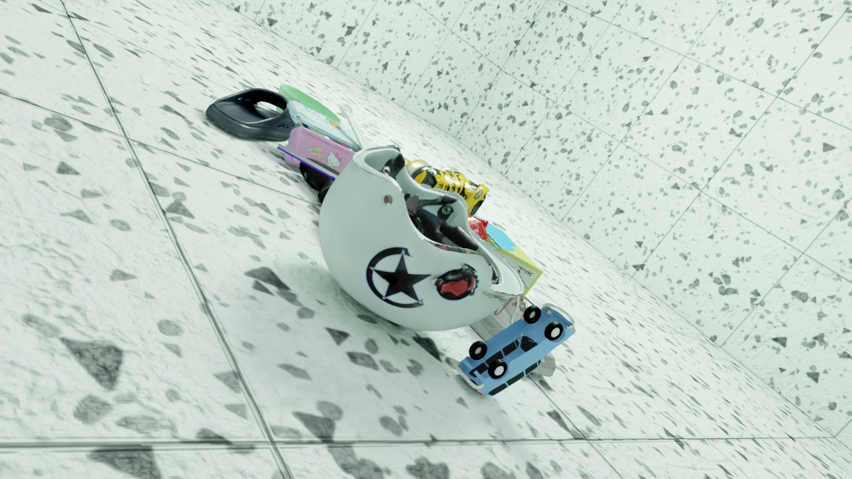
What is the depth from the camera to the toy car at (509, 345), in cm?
74.3
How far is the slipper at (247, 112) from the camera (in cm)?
114.3
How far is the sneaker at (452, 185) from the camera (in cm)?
123.4
